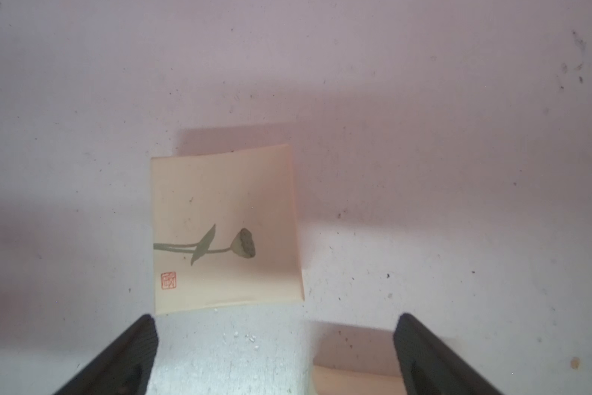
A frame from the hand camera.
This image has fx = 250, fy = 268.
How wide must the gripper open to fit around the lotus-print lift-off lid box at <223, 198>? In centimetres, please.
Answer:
8.6 centimetres
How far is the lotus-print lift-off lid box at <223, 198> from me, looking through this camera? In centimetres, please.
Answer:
15.5 centimetres
